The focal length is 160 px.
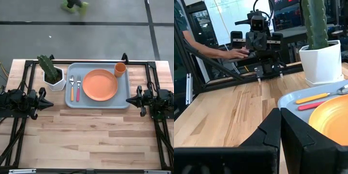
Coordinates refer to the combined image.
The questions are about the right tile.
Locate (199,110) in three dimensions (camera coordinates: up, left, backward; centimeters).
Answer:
(-9.0, 23.3, -60.4)

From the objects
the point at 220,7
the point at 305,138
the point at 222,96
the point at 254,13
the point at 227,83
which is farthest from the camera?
the point at 220,7

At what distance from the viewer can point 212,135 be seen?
0.43 meters

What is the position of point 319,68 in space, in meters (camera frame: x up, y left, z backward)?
(0.059, -0.191, -0.503)

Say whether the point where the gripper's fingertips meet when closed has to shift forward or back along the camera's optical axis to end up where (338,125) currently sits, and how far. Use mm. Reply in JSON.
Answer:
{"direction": "forward", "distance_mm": 239}

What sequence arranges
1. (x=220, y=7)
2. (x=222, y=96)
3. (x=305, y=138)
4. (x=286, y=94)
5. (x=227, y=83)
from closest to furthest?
(x=305, y=138) → (x=286, y=94) → (x=222, y=96) → (x=227, y=83) → (x=220, y=7)

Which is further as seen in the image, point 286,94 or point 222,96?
point 222,96

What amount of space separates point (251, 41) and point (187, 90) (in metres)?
0.39

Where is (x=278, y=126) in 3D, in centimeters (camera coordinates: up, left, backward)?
(-1.9, -0.9, -7.5)

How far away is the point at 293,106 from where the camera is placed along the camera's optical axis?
1.533 ft

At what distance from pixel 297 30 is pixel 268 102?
3.046 feet

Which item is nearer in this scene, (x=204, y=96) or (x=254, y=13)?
(x=254, y=13)

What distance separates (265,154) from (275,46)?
0.58 m

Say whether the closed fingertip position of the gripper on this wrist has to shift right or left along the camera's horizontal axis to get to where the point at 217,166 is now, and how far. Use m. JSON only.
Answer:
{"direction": "left", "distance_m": 0.024}

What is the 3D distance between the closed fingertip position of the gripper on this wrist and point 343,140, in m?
0.26

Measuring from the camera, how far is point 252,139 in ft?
0.21

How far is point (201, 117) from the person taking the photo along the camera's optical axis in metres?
0.54

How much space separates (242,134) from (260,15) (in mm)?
442

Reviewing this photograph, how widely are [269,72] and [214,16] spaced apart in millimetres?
3045

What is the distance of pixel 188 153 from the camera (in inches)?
1.36

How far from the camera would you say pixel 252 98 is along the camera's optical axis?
1.942 feet

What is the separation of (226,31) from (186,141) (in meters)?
3.28

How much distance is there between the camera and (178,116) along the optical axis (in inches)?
23.59

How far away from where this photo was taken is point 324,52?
1.549 ft

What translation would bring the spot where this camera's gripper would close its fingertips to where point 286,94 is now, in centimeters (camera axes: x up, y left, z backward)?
(-0.7, -6.8, -39.3)

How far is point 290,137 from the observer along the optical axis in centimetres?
7.5

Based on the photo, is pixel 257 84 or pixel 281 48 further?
pixel 257 84
